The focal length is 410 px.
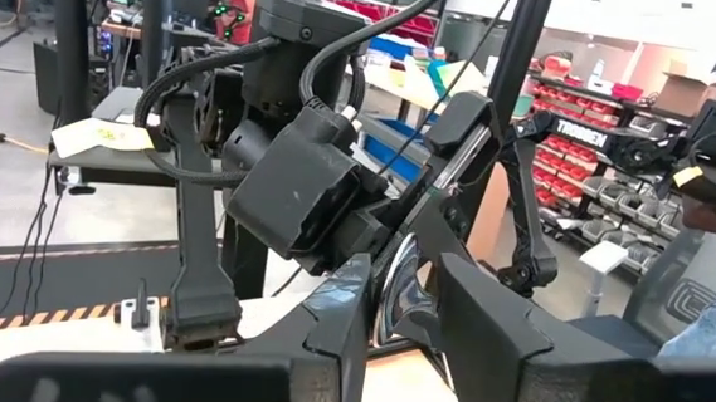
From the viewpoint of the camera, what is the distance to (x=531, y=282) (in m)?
0.762

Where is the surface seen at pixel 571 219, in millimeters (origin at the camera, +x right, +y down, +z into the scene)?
(1729, 148, 3244)

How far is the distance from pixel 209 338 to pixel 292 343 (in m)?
0.500

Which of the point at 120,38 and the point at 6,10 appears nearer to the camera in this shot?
the point at 120,38

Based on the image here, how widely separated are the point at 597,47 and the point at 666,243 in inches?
81.33

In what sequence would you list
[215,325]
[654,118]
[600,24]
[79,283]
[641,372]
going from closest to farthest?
[641,372]
[215,325]
[79,283]
[654,118]
[600,24]

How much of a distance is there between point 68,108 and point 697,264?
1.809m

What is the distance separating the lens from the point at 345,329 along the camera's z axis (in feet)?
0.212

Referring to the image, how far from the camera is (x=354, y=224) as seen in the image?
19.7 centimetres

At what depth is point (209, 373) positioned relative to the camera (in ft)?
0.114

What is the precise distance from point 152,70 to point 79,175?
0.813 ft

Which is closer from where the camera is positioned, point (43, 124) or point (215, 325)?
point (215, 325)

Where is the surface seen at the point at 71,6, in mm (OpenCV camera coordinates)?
(-490, -332, 703)

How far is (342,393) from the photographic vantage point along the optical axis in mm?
62

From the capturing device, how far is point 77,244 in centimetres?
206.3

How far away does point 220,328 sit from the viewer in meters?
0.493

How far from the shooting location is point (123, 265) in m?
1.968

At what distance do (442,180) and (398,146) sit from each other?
235.1 centimetres

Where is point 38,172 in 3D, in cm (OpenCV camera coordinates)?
(-202.8, -17.9, 260.0)

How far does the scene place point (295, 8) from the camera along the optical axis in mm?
198

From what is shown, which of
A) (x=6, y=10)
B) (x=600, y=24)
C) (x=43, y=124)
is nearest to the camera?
(x=43, y=124)

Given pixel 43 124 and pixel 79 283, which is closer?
pixel 79 283

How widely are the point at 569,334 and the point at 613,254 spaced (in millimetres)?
1572
